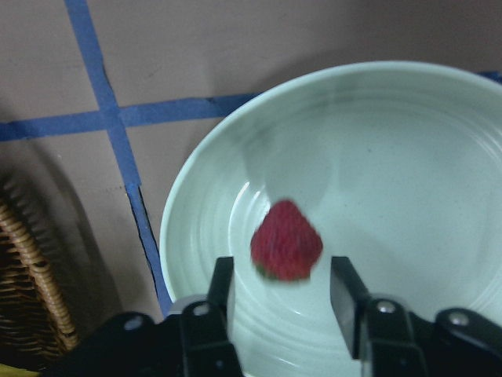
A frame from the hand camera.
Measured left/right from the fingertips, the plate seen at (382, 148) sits 4 cm right.
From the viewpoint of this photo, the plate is 16 cm away.
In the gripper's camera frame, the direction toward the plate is up.
